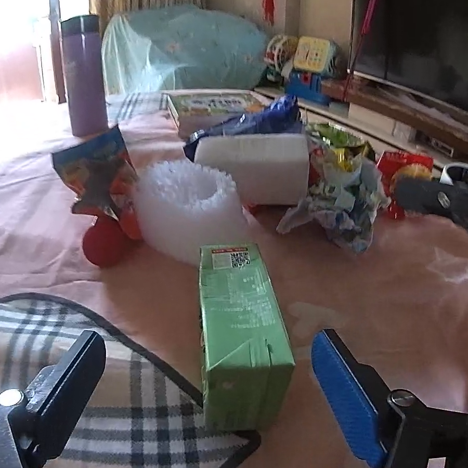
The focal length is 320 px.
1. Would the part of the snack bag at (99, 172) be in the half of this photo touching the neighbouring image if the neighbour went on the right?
No.
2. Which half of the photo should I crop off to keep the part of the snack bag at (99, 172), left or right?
Right.
